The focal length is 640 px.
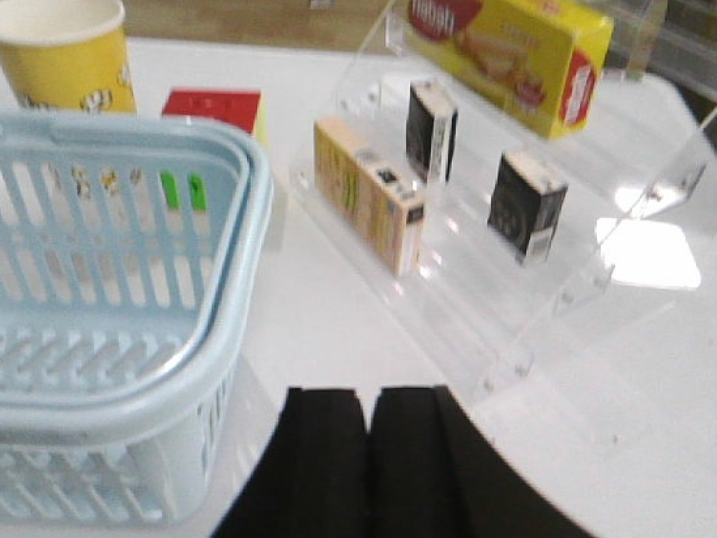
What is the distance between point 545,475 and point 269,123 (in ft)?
1.610

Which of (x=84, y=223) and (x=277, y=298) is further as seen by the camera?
(x=277, y=298)

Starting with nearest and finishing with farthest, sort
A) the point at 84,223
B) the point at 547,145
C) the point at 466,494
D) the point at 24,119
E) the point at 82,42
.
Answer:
the point at 466,494 < the point at 24,119 < the point at 84,223 < the point at 547,145 < the point at 82,42

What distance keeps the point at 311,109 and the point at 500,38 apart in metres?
0.339

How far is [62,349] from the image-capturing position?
0.490m

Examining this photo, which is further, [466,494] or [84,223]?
[84,223]

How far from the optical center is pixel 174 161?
40.9 centimetres

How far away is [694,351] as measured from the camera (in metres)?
0.527

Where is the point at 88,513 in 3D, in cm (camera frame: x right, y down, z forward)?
(-15.5, 14.1, 37.4)

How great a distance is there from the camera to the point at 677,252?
615 millimetres

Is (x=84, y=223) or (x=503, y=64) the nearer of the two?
(x=84, y=223)

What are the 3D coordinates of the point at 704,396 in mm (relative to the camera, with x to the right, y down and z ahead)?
(264, 97, 496)

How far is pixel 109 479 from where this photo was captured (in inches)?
13.07

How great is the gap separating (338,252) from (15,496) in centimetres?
32.6

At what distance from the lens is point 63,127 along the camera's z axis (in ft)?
1.316

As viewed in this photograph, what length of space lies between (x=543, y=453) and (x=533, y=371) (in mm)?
72

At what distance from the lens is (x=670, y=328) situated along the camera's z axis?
545 millimetres

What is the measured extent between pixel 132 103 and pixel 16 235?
0.201 meters

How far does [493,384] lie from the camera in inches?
19.04

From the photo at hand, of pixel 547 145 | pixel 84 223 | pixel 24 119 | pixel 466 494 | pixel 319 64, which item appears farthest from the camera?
pixel 319 64

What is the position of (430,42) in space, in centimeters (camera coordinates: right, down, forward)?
(6.2, -19.4, 55.1)

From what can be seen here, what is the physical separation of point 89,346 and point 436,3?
15.22 inches

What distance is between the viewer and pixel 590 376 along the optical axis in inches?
19.89
